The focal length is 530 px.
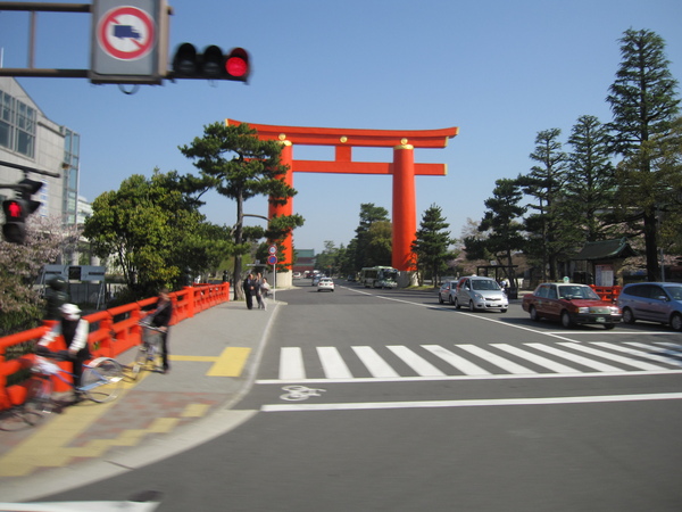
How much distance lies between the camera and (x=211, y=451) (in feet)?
17.9

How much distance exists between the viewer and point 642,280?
4500 cm

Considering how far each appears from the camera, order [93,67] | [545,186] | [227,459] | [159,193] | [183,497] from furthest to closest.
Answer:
[545,186], [159,193], [93,67], [227,459], [183,497]

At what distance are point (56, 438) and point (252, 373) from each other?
4.26 m

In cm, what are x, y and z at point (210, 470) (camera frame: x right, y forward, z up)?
(-120, 488, -197)

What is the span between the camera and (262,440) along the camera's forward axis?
230 inches

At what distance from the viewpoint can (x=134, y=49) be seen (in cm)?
615

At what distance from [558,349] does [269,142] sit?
76.3ft

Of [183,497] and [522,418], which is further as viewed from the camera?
[522,418]

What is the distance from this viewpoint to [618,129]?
3506cm

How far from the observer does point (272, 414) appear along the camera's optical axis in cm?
702

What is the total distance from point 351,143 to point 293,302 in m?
26.0

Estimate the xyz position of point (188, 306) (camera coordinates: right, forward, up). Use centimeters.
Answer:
(-527, 1827, -174)

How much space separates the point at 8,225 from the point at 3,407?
7.27 ft

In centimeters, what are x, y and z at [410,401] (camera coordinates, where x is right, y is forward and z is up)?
(102, 774, -212)

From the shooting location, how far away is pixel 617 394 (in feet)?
26.5

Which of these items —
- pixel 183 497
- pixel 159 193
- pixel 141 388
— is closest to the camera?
pixel 183 497

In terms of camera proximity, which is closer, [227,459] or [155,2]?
[227,459]

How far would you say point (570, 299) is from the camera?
17.7 metres

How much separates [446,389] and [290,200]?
5072 cm

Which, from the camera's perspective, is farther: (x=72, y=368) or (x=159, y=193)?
(x=159, y=193)

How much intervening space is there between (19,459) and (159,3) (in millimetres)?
5096

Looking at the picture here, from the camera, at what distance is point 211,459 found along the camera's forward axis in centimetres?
521
